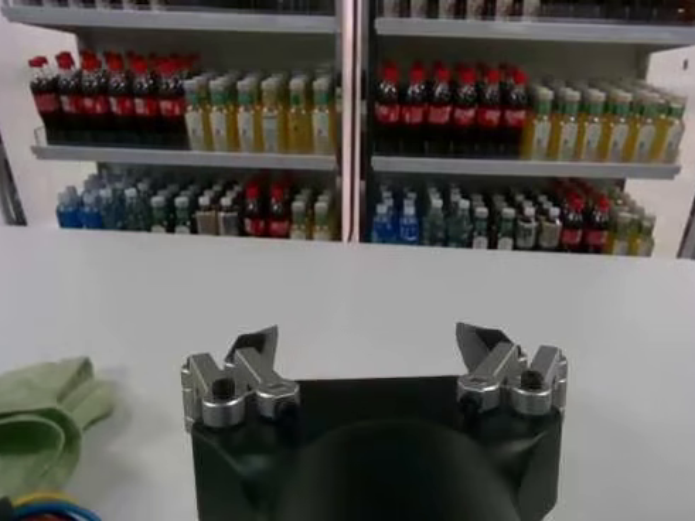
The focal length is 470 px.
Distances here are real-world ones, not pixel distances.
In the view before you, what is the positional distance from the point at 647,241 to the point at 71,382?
4.913 ft

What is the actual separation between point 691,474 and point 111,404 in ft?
1.209

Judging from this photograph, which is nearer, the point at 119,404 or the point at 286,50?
the point at 119,404

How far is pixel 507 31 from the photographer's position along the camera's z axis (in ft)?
3.924

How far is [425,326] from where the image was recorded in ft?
1.361

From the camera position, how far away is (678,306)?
0.445m

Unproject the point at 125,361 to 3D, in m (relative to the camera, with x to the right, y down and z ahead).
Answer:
(-0.170, 0.078, 0.371)

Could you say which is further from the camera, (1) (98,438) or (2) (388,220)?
(2) (388,220)

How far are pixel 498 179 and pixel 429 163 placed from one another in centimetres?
37.8

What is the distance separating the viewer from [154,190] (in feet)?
5.151

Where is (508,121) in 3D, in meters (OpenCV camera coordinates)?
(0.454, -0.391, 1.292)

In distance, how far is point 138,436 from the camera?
0.301m

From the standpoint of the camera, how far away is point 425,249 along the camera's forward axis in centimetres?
56.7

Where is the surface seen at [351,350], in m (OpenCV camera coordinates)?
(0.004, 0.073, 0.382)

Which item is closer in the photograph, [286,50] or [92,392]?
[92,392]

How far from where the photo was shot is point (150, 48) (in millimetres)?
1603

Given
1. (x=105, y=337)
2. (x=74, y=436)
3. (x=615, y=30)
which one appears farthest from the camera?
(x=615, y=30)

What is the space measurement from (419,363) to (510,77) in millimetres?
1184

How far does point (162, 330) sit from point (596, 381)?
1.165 feet

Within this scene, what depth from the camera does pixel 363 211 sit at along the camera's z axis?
53.12 inches

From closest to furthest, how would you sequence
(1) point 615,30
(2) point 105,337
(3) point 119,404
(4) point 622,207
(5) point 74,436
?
(5) point 74,436 < (3) point 119,404 < (2) point 105,337 < (1) point 615,30 < (4) point 622,207

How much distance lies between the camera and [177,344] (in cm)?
39.2

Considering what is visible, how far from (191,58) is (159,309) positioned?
130.0 cm
